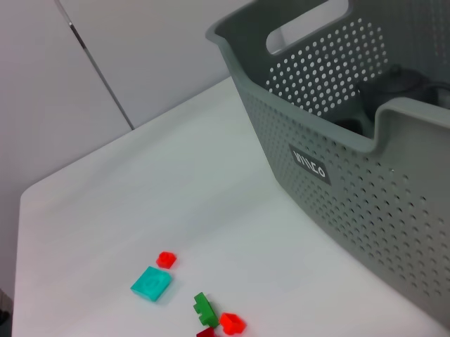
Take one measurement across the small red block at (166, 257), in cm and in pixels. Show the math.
Physical span ≈ 1.7 cm
Endpoints: (162, 267), (170, 252)
Apparent span = √((170 - 162)² + (267 - 252)²) = 17 px
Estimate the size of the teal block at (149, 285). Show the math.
Physical span ≈ 3.1 cm
Endpoints: (141, 296), (161, 271)
Apparent span = √((161 - 141)² + (296 - 271)²) = 32 px
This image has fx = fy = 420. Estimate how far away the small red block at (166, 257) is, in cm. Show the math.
Distance = focal length · physical span / apparent span = 420 · 1.7 / 17 = 42.0 cm
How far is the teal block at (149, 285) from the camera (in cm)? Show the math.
Distance = focal length · physical span / apparent span = 420 · 3.1 / 32 = 40.7 cm
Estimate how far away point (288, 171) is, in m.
0.41
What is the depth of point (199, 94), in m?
0.83
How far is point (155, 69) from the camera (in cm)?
79.1
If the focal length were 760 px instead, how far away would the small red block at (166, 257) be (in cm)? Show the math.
Distance = focal length · physical span / apparent span = 760 · 1.7 / 17 = 76.0 cm
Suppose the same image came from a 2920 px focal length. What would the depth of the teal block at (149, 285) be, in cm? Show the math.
Distance = focal length · physical span / apparent span = 2920 · 3.1 / 32 = 282.9 cm
